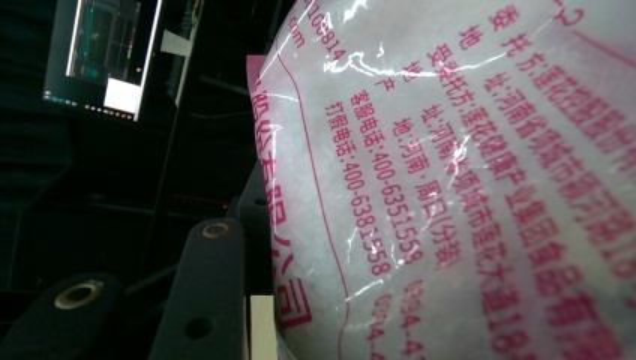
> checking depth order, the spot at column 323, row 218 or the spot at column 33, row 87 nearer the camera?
The spot at column 323, row 218
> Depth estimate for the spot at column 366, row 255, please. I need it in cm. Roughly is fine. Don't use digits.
Seven centimetres
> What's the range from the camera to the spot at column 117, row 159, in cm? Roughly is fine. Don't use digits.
One hundred seventy-six centimetres
